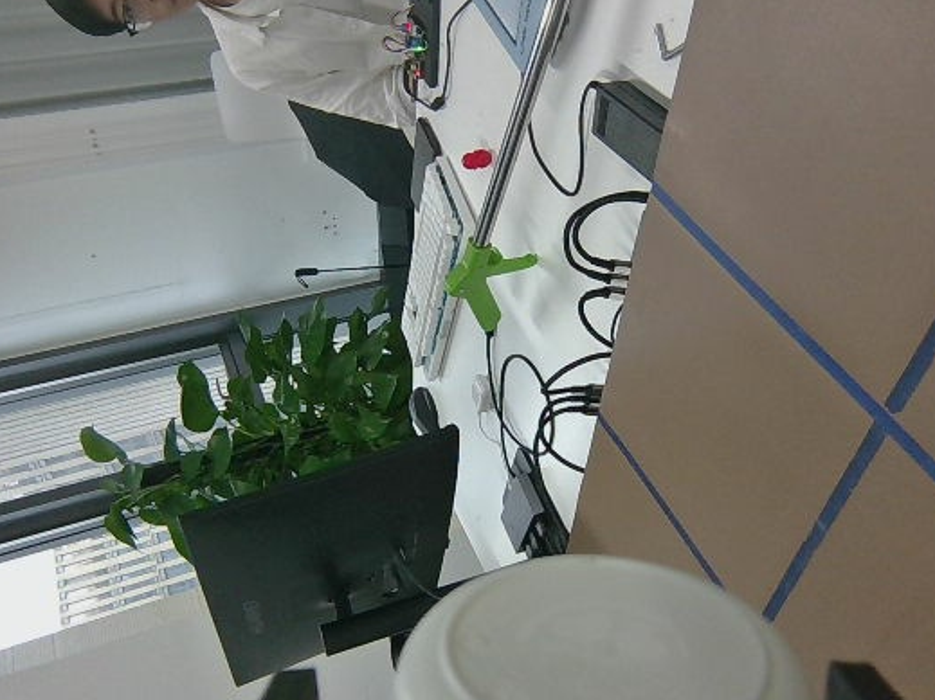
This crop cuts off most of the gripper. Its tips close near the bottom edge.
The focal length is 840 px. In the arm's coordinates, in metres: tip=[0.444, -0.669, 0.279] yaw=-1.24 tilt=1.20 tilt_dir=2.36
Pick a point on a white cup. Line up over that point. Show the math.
White cup: pixel (570, 684)
Going straight down, the gripper lands at: (566, 684)
Error right in the picture ≈ 0.007 m
Error up in the picture ≈ 0.009 m
Picture right, in the arm's axes = (cos(yaw), sin(yaw)) = (cos(-1.24), sin(-1.24)) = (0.325, -0.946)
Picture up, in the arm's axes = (-sin(yaw), cos(yaw)) = (0.946, 0.325)
Move = error right × picture right + error up × picture up = 0.007 × (0.325, -0.946) + 0.009 × (0.946, 0.325) = (0.011, -0.004) m
Goal = tip + move = (0.444, -0.669) + (0.011, -0.004) = (0.455, -0.673) m
Distance to move = √(0.011² + (-0.004)²) = 0.012 m
Lined up already (within 0.02 m)? 0.012 < 0.02, so yes
